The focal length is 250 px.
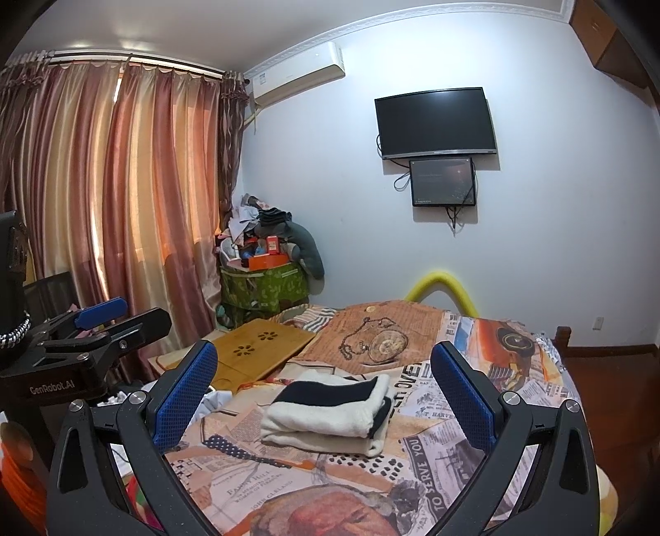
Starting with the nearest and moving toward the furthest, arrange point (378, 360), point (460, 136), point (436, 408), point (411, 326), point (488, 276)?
point (436, 408), point (378, 360), point (411, 326), point (460, 136), point (488, 276)

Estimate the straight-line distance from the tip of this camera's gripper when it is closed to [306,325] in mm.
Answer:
1025

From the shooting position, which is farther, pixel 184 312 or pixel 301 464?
pixel 184 312

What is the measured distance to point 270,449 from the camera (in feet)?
1.24

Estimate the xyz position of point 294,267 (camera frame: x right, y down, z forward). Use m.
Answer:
(-0.205, -0.047, 1.896)

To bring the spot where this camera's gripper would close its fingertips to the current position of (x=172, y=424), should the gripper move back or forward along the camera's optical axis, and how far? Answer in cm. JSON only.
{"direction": "back", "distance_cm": 6.1}

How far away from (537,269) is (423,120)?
1152 mm

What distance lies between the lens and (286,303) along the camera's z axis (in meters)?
1.81

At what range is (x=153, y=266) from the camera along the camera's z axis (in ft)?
4.76

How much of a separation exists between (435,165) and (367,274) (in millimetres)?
879

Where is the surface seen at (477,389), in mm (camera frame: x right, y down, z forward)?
(56, 42, 72)

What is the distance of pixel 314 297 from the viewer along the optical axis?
6.852ft

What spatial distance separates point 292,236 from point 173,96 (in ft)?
5.14

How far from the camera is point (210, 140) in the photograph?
1832 mm

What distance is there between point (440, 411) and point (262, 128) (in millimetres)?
2394

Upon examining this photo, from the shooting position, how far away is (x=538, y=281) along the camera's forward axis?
1154 millimetres

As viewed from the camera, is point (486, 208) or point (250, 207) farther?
point (250, 207)

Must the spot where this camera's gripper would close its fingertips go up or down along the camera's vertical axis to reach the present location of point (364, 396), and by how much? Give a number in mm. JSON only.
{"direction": "down", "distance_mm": 175}

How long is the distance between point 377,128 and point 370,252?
2.862 ft

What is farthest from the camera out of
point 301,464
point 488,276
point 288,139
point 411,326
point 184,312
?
point 288,139

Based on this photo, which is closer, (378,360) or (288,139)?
(378,360)

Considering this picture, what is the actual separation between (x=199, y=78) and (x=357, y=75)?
141.2 centimetres

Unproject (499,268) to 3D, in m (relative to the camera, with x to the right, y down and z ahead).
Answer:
(1.083, -0.031, 1.290)

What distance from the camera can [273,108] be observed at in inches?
74.70

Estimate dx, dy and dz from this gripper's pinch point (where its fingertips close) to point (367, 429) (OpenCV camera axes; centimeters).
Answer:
(6.3, 18.6, 18.1)

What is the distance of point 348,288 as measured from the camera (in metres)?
1.90

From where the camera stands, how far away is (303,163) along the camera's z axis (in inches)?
73.54
